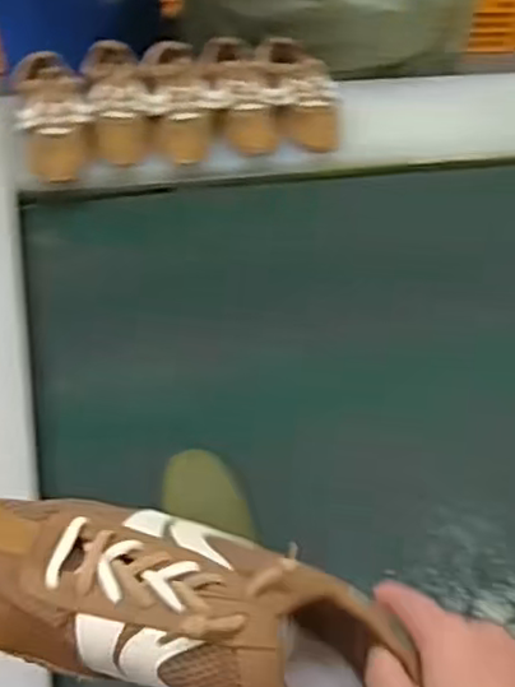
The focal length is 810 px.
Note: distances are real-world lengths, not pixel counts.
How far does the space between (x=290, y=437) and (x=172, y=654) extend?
0.658 m

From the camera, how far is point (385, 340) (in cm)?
101.6

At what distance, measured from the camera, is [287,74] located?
1.313 metres

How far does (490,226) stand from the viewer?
99.6 cm

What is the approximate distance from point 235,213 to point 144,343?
21.0 centimetres

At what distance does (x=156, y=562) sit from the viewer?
0.382 m

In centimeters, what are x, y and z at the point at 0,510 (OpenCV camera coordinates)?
(-12.5, 8.1, 39.2)

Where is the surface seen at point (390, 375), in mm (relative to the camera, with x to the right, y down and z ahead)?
(166, 41, 1002)

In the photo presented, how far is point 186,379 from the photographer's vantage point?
99.2 centimetres

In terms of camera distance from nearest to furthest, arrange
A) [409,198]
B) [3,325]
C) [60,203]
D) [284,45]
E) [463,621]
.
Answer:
[463,621] < [3,325] < [409,198] < [60,203] < [284,45]

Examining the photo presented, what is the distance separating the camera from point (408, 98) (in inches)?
58.27

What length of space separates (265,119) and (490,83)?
0.545 m

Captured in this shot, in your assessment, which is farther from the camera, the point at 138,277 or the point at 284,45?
the point at 284,45

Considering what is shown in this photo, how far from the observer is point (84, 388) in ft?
3.069

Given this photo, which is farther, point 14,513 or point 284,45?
point 284,45

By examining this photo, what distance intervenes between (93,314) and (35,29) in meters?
0.763

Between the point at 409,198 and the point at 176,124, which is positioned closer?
the point at 409,198

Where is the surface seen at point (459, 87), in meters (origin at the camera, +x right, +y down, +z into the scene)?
(0.372, -0.469, 1.509)

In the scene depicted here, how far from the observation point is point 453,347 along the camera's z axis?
0.990m

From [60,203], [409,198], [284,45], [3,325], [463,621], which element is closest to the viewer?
[463,621]

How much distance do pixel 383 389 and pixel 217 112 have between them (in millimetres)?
512

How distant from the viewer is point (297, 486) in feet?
3.266

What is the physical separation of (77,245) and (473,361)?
521 millimetres
